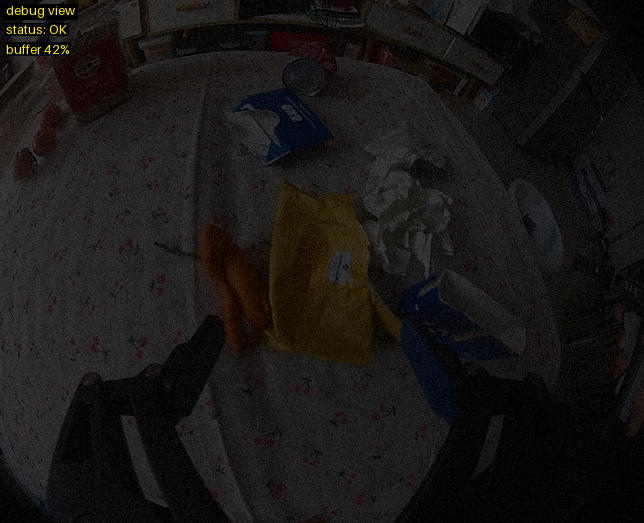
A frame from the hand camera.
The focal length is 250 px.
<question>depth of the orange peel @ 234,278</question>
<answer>14.2 cm</answer>
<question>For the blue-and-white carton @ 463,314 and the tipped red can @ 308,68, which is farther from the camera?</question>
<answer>the tipped red can</answer>
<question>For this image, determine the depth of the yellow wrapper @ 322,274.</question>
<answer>16.1 cm</answer>
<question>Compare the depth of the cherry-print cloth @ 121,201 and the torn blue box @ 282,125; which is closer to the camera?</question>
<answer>the cherry-print cloth</answer>
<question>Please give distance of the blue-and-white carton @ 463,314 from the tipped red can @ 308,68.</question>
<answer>27.4 cm</answer>
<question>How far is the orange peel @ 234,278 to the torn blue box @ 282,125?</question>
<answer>13.9 cm</answer>
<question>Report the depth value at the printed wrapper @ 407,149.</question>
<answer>20.9 cm</answer>
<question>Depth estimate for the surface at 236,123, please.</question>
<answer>21.1 cm</answer>
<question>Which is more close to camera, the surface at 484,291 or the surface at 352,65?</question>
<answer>the surface at 484,291</answer>
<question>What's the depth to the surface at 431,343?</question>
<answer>8.5 cm</answer>
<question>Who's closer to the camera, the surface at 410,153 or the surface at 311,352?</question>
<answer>the surface at 311,352</answer>
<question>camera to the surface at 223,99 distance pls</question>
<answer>22.1 cm</answer>
